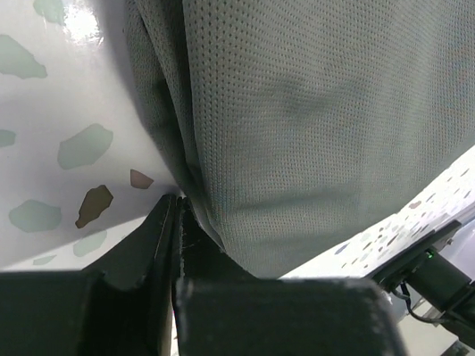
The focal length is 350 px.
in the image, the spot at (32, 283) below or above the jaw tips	below
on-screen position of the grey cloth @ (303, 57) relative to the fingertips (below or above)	above
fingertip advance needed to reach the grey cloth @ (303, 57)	0.9 centimetres
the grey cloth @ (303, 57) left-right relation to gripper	right
